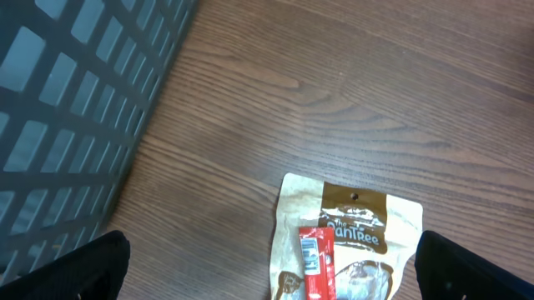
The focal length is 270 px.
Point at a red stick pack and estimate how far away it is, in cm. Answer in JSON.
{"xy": [315, 237], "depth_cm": 26.0}
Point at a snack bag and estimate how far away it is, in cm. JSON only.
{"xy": [375, 220], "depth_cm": 27.7}
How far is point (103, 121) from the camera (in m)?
0.200
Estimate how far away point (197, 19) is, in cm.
31.6
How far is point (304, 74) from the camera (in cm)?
31.2
